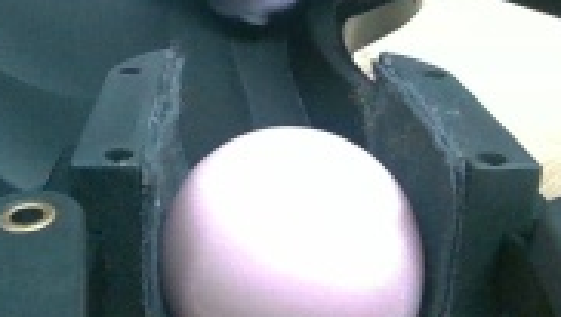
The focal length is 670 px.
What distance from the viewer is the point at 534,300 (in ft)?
0.25

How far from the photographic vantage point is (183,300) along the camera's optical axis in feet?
0.27

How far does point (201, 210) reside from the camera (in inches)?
3.29

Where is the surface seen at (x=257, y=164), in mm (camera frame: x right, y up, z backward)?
(-3, -1, -86)

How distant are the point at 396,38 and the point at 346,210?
0.41m

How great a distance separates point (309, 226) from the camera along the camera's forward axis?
8.0 cm

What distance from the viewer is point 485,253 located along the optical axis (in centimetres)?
8.2

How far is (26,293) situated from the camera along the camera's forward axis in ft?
0.20

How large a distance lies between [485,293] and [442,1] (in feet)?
1.64

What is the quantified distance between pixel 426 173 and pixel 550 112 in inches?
13.88

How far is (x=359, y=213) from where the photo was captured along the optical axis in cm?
8.3

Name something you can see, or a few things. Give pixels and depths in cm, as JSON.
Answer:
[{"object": "pale pink ball knob", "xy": [294, 260], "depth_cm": 7.8}]

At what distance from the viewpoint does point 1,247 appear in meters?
0.07

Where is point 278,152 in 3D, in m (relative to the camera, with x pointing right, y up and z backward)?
(0.000, 0.001, -0.087)

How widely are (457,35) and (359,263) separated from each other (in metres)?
0.44
